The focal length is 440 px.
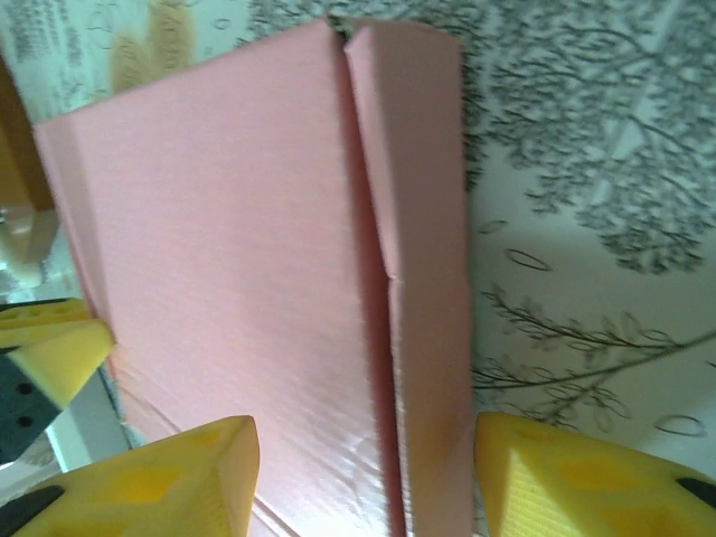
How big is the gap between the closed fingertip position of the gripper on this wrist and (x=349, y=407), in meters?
0.013

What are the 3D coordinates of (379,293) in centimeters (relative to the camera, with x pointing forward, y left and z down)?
(9.3, -0.4, 0.5)

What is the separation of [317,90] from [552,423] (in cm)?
8.5

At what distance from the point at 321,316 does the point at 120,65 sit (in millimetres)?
155

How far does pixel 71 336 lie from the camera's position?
20.1 cm

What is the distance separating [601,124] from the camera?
7.2 cm

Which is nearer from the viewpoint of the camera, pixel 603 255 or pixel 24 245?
pixel 603 255

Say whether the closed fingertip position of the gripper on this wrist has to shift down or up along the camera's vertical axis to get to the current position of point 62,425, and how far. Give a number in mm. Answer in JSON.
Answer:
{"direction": "down", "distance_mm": 92}

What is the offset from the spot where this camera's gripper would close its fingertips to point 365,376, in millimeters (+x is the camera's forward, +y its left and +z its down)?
(5, 0, -11)

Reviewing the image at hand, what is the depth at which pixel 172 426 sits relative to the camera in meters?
0.197

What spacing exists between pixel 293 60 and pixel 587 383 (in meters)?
0.086

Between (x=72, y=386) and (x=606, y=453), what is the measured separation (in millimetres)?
220

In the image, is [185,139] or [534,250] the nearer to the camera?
[534,250]

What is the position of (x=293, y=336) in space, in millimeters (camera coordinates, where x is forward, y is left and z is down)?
(115, 18, 18)

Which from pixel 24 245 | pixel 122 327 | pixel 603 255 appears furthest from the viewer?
pixel 24 245

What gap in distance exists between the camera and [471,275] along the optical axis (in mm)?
97

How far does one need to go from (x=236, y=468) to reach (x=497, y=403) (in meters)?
0.059

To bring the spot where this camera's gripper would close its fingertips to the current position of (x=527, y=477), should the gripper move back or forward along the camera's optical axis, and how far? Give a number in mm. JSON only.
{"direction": "back", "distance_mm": 27}

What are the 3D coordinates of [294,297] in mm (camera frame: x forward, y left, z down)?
(109, 17, 7)

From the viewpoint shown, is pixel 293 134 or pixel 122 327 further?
pixel 122 327

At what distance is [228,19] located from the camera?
0.127 metres

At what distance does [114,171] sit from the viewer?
0.157 meters

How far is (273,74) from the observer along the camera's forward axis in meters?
0.091

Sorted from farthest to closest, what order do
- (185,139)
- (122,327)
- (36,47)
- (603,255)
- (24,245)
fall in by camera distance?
(24,245)
(36,47)
(122,327)
(185,139)
(603,255)

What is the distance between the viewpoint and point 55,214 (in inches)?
11.71

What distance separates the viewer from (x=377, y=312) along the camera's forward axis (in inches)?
3.71
